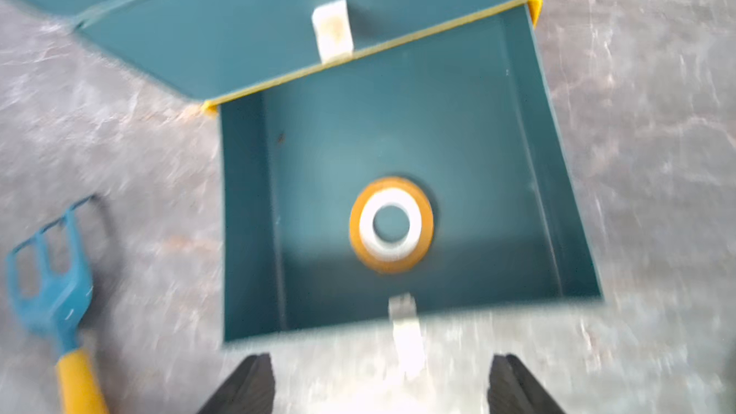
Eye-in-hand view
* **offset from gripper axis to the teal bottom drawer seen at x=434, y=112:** 4 cm right, 1 cm up
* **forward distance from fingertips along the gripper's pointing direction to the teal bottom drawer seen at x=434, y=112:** 18 cm
